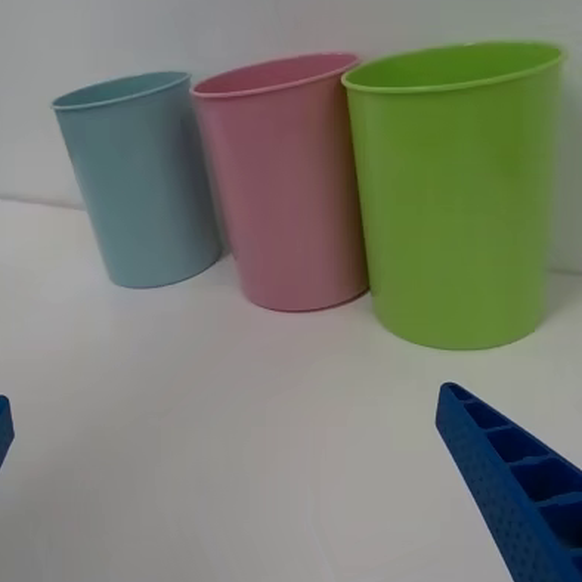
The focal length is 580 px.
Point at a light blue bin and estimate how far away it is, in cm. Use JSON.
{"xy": [139, 167], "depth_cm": 60.7}
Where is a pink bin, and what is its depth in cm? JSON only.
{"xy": [282, 154], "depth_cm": 48.7}
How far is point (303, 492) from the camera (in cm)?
38.4
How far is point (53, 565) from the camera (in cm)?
37.5
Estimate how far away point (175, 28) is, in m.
0.659
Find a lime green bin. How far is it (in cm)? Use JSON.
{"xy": [455, 176], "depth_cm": 39.9}
